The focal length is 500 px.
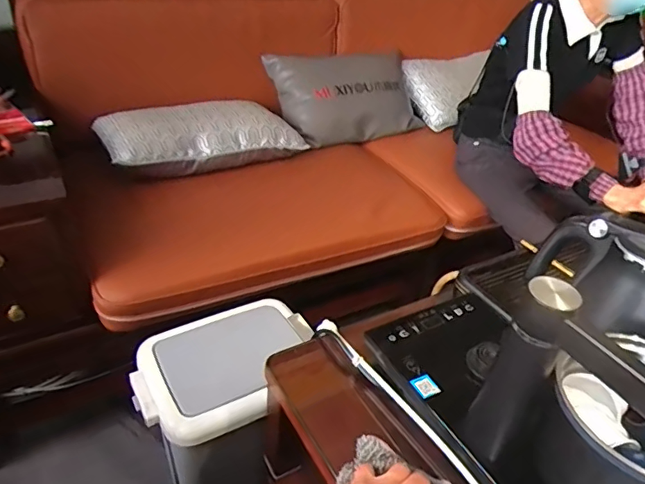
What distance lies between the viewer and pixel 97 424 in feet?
3.551

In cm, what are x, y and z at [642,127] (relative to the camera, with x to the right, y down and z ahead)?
(81.0, -28.9, 127.0)

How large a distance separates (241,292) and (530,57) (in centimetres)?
83.7

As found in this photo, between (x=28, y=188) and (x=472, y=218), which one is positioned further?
(x=472, y=218)

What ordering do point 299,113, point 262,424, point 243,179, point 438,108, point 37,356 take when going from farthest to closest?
point 438,108
point 299,113
point 243,179
point 37,356
point 262,424

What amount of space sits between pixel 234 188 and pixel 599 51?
952 mm

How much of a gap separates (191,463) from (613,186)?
38.21 inches

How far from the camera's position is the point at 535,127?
1105 mm

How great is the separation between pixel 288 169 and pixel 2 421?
841 millimetres

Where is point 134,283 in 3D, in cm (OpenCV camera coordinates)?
(-36.1, 8.0, 96.3)

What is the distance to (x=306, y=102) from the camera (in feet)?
4.637

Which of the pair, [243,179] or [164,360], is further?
[243,179]

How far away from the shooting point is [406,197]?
1303 millimetres

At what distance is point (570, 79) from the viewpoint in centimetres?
125.5

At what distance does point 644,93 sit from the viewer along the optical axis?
1.249m

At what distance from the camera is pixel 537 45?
1130 millimetres

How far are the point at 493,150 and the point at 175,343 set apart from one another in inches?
37.22

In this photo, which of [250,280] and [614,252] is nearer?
[614,252]

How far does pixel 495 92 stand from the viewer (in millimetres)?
1295

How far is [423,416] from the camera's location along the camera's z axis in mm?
611

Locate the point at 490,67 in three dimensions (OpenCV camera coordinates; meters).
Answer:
(0.441, -0.458, 1.317)

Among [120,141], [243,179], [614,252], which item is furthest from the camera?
[243,179]

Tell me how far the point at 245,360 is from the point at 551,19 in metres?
0.983
